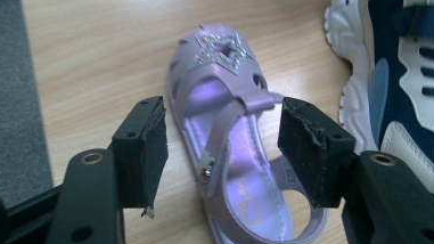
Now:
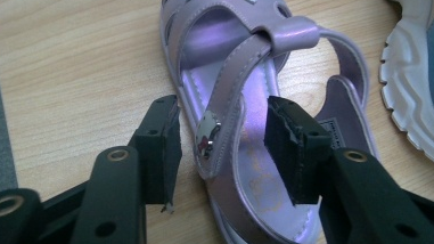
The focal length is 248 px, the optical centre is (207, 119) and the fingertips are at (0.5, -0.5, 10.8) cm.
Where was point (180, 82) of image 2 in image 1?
[183, 127]
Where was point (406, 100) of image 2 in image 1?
[357, 138]
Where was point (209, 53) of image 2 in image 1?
[206, 104]
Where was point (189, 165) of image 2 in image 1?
[191, 192]
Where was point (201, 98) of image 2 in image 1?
[199, 139]
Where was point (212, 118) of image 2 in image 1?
[209, 155]
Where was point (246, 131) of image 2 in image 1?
[233, 164]
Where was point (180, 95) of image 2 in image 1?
[183, 136]
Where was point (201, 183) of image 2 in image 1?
[200, 206]
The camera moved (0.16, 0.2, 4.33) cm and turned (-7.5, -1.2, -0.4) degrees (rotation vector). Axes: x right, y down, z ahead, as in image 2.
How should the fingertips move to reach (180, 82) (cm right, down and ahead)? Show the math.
Match in image 1: (183, 127)
Lens distortion: small
Corrected for the turn = (183, 127) rotated by (7.5, 1.2, 0.4) degrees = (188, 94)
Parallax in y = 94 - 82 = 12 px
Pixels from centre = 94 - 119 = -25 px
Depth = (focal length * move down - pixels from centre * move ahead) / parallax = (248 * 0.2 - (-25) * 4.33) / 12 = (49.6 - (-108.25)) / 12 = 157.85 / 12 = 13.2 cm
Right of the camera = (x - centre x) * depth / focal length = (180 - 207) * 13.2 / 248 = -1.4 cm
Down from the camera = (y - centre y) * depth / focal length = (82 - 119) * 13.2 / 248 = -2.0 cm
From the fingertips = (right, down, depth) - fingertips = (-1.4, -2.0, 13.2) - (0.5, -0.5, 10.8) = (-1.9, -1.5, 2.4) cm
Between the fingers? no
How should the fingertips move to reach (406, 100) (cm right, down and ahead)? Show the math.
Match in image 1: (357, 138)
Lens distortion: small
Corrected for the turn = (357, 138) rotated by (7.5, 1.2, 0.4) degrees = (364, 107)
Parallax in x = 364 - 406 = -42 px
Pixels from centre = 364 - 207 = 157 px
Depth = (focal length * move right - pixels from centre * move ahead) / parallax = (248 * 0.16 - 157 * 4.33) / (-42) = (39.68 - 679.81) / (-42) = -640.13 / (-42) = 15.2 cm
Right of the camera = (x - centre x) * depth / focal length = (406 - 207) * 15.2 / 248 = 12.2 cm
Down from the camera = (y - centre y) * depth / focal length = (100 - 119) * 15.2 / 248 = -1.2 cm
From the fingertips = (right, down, depth) - fingertips = (12.2, -1.2, 15.2) - (0.5, -0.5, 10.8) = (11.7, -0.7, 4.4) cm
Between the fingers? no
